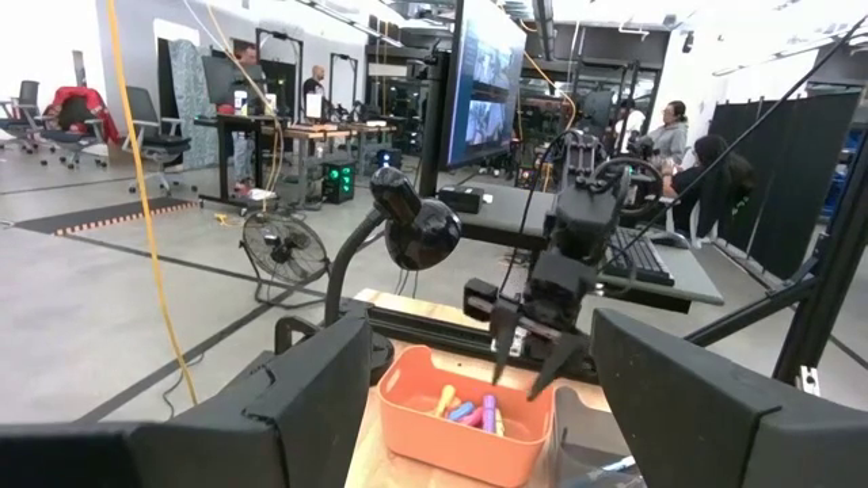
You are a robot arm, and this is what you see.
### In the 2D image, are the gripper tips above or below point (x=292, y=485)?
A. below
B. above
B

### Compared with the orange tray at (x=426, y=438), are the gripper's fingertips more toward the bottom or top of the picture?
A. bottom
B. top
B

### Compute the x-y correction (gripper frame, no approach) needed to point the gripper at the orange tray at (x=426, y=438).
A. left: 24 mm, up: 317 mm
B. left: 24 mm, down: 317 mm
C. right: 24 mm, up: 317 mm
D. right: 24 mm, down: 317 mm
B

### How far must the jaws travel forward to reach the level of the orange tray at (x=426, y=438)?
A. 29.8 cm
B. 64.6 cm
A

